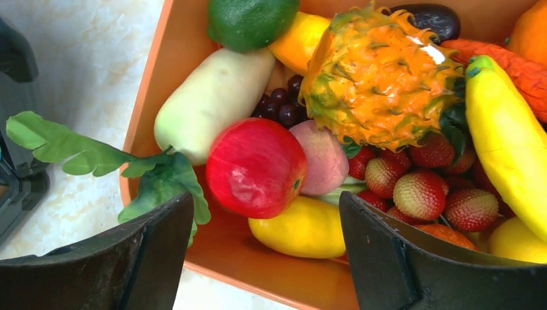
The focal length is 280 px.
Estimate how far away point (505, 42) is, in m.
0.23
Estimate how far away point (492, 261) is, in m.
0.06
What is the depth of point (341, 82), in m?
0.18
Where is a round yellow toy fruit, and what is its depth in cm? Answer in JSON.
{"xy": [513, 242], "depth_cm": 18.8}
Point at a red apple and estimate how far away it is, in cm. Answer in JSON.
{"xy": [257, 164], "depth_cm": 19.3}
